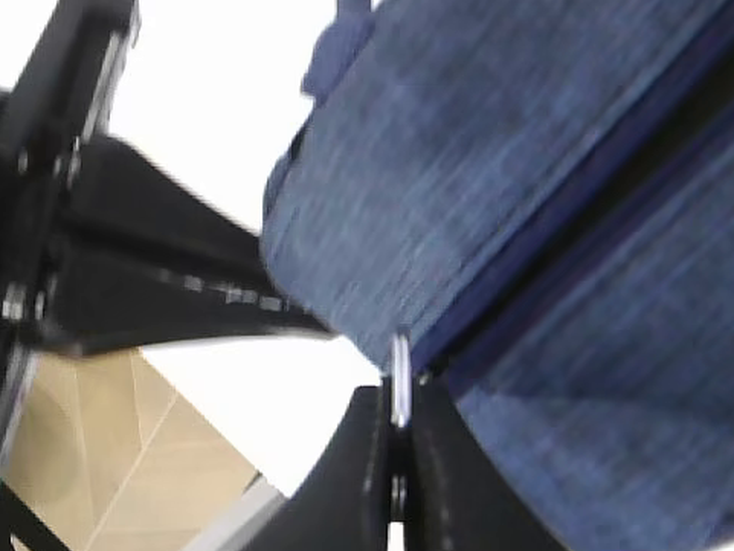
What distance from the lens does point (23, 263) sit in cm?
17.8

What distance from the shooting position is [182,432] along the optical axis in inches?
53.03

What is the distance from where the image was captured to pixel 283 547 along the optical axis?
7.5 cm

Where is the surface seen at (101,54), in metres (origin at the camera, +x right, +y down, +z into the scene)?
(-0.066, -0.055, 0.191)

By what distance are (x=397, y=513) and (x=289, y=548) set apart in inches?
1.52

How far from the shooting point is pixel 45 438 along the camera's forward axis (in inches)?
59.19

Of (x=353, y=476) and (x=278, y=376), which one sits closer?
(x=353, y=476)

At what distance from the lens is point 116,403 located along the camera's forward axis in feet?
4.656

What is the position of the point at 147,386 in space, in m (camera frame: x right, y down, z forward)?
(-0.398, 0.202, 1.384)

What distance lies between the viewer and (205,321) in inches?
7.71

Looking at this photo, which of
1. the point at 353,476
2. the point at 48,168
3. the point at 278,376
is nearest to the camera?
the point at 353,476

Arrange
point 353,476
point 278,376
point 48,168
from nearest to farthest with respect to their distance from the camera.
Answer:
point 353,476 < point 48,168 < point 278,376

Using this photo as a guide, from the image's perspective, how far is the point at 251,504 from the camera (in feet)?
3.254

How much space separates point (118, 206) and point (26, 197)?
0.020 m

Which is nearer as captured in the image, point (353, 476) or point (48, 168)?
point (353, 476)

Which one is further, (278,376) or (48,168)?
(278,376)

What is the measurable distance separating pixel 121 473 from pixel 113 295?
1333mm

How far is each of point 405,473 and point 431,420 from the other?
0.035 feet

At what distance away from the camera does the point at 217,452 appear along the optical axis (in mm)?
1314

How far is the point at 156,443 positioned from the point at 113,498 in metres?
0.149

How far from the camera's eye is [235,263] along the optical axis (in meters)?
0.195

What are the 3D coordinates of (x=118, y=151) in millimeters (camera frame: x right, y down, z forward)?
(-62, -31, 191)

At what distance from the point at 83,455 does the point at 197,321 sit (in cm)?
139.2
